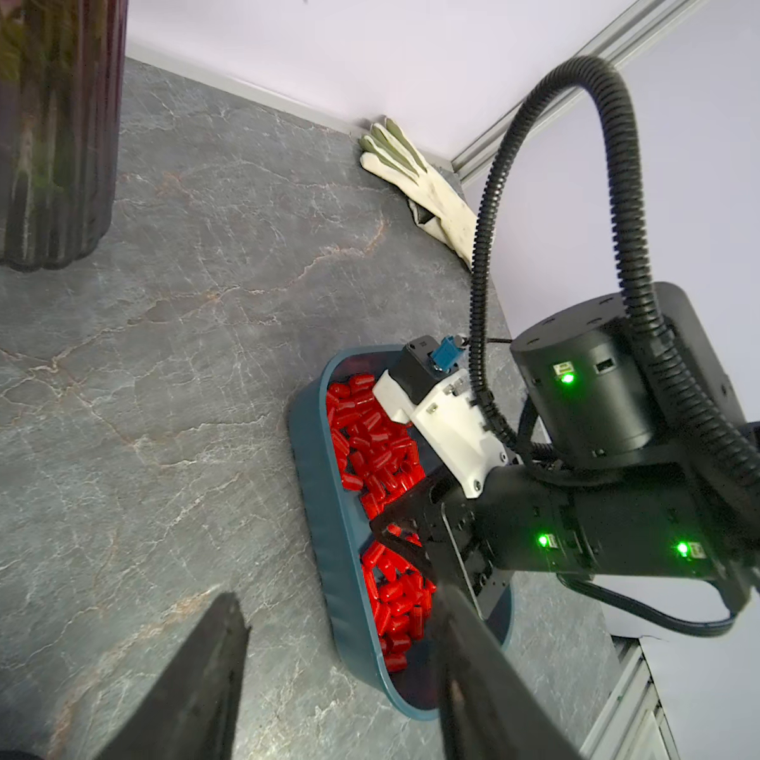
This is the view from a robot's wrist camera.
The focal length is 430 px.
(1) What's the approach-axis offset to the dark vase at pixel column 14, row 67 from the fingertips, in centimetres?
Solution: Roughly 14.7cm
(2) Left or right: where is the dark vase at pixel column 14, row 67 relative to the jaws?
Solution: Left
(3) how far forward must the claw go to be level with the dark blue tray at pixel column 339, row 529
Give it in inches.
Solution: Roughly 5.9in
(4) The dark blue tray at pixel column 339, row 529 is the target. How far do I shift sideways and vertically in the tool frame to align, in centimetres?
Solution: 0.7cm to the right, 12.8cm down
